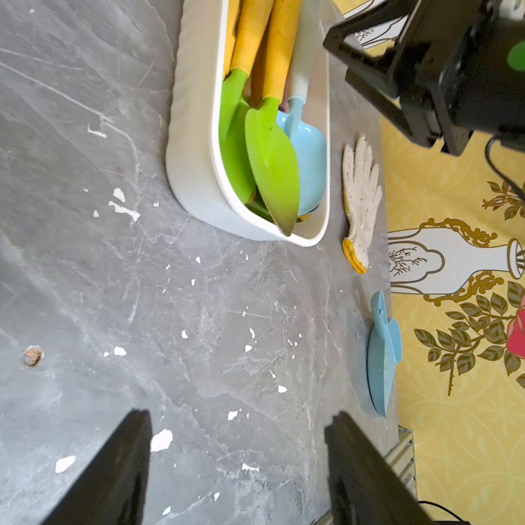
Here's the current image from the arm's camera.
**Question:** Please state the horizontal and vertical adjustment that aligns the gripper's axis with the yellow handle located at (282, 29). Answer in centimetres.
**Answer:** right: 4.3 cm, up: 10.3 cm

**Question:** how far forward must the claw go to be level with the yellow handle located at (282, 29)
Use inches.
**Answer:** roughly 10.5 in

